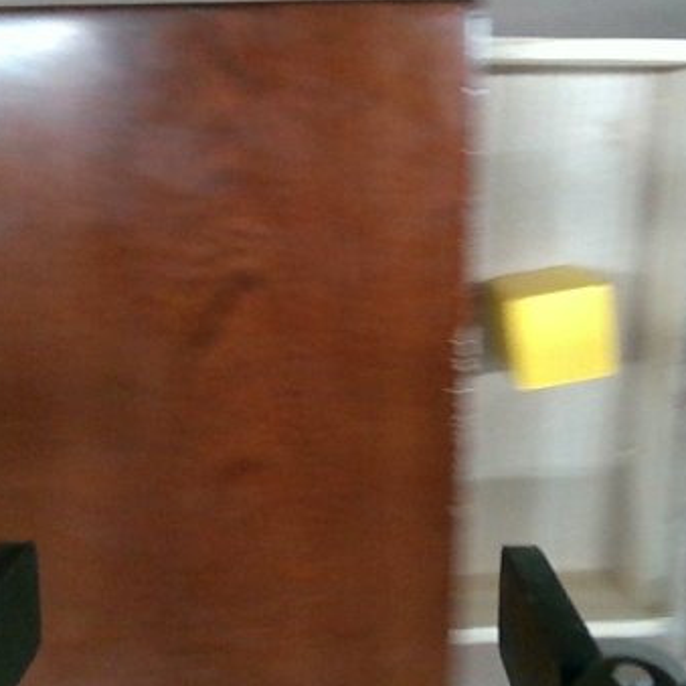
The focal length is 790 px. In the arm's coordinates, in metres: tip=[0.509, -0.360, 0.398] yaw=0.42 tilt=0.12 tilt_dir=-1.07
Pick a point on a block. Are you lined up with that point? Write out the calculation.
Block: at (557, 326)
Where the gripper would land: (290, 340)
Offset right in the picture ~ 0.134 m
Offset up in the picture ~ -0.008 m
Picture right, in the arm's axes = (cos(yaw), sin(yaw)) = (cos(0.42), sin(0.42)) = (0.913, 0.408)
Picture up, in the arm's axes = (-sin(yaw), cos(yaw)) = (-0.408, 0.913)
Move = offset right * picture right + offset up * picture up = 0.134 * (0.913, 0.408) + (-0.008) * (-0.408, 0.913) = (0.126, 0.047) m
Goal = tip + move = (0.509, -0.360) + (0.126, 0.047) = (0.635, -0.313) m
Distance to move = sqrt(0.126**2 + 0.047**2) = 0.134 m
Lined up (within 0.02 m)? 0.134 >= 0.02, so no
